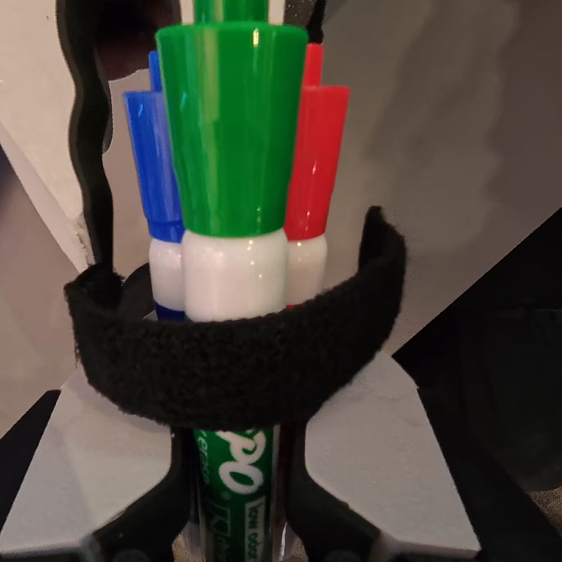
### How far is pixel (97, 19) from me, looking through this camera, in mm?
roughly 102 mm

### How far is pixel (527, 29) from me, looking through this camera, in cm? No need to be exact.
roughly 28 cm

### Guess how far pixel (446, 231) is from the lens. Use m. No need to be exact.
roughly 0.32 m

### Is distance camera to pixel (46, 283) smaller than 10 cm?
no

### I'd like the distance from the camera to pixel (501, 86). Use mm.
roughly 290 mm

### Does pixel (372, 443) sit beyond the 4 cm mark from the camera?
yes

